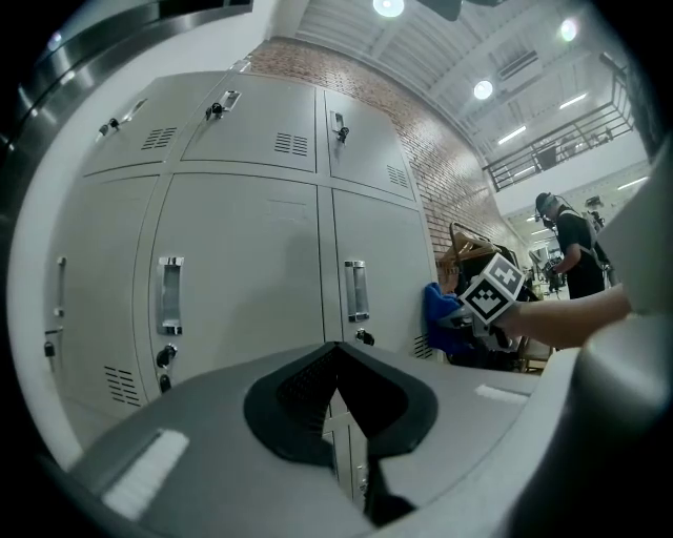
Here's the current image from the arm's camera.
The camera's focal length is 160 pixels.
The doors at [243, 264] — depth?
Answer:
209 mm
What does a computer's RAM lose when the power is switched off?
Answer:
Its stored data
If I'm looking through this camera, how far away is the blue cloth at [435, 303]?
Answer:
305 mm
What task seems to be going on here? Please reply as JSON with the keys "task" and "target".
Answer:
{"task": "approaching a bank of lockers, possibly to open one", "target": "locker door"}
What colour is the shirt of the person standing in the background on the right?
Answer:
Black
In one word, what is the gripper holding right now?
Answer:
Nothing
